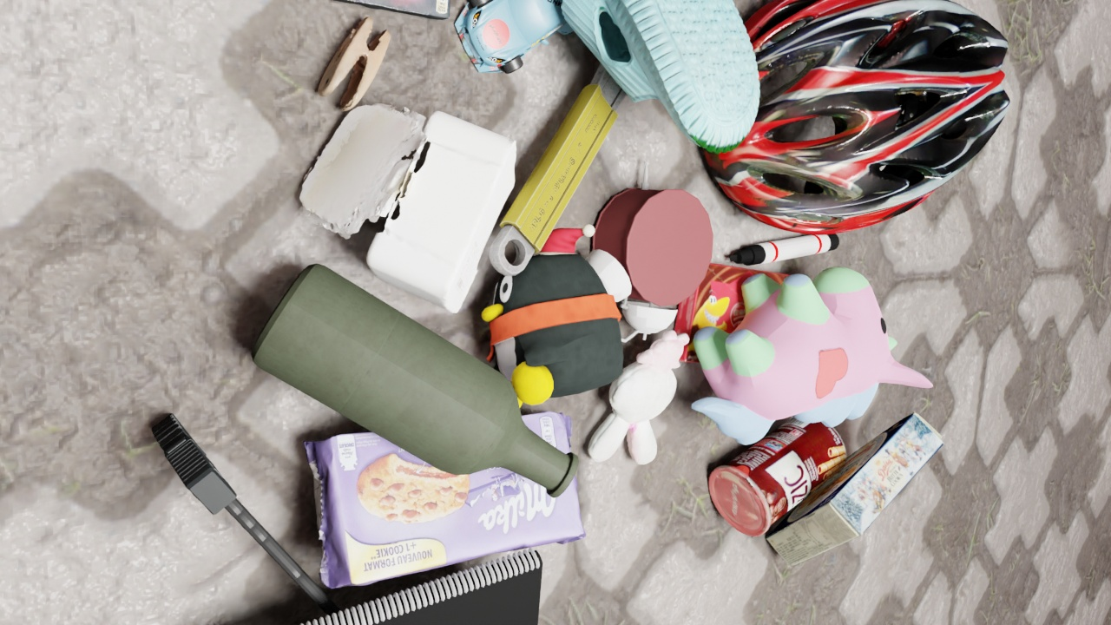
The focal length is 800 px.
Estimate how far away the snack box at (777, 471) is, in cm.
76.5
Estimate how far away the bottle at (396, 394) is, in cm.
49.3
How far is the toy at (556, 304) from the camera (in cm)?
56.9
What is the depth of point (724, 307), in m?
0.72
